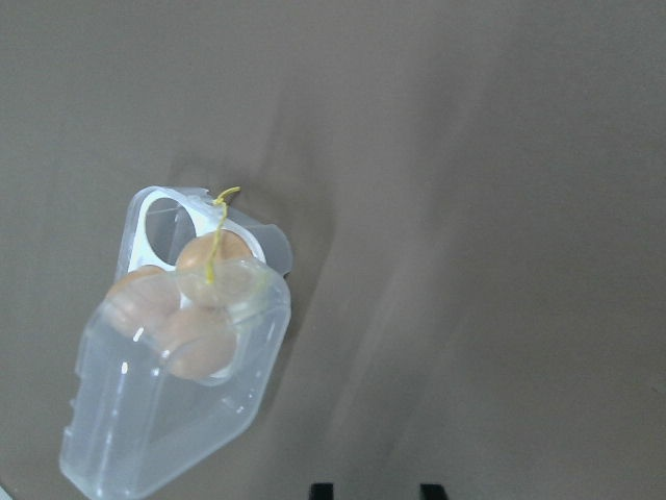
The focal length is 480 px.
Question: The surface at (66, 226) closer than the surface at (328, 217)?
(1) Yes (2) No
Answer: 2

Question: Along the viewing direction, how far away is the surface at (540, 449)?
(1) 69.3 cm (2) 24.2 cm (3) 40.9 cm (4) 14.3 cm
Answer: 2

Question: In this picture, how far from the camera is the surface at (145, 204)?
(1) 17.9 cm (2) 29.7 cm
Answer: 2

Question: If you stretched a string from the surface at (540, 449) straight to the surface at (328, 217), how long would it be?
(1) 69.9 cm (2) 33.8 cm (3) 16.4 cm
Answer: 3

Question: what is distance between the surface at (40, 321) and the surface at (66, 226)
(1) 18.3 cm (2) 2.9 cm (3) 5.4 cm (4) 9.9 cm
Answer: 4

